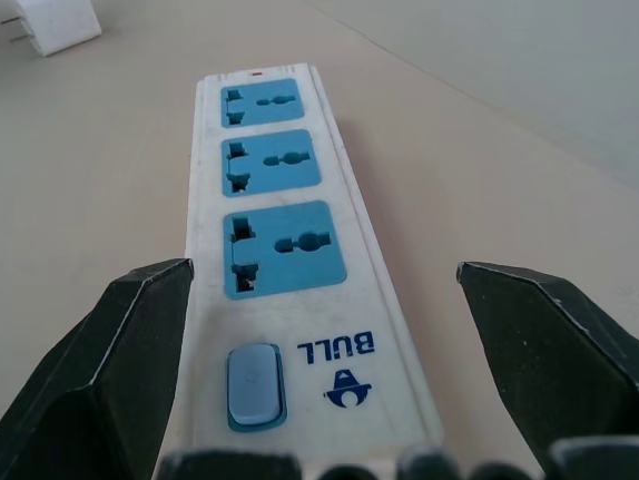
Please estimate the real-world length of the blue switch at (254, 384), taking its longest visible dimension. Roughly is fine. 2 centimeters
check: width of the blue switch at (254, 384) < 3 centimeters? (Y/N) Y
